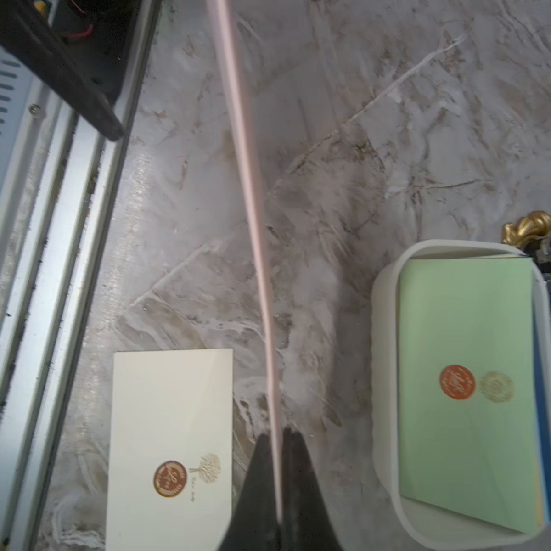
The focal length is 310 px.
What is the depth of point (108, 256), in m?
0.30
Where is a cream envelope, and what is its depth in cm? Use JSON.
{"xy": [169, 488], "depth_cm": 28.2}
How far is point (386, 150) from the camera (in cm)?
35.4
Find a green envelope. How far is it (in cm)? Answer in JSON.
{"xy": [466, 425], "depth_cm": 28.5}
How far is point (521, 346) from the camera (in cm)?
27.2
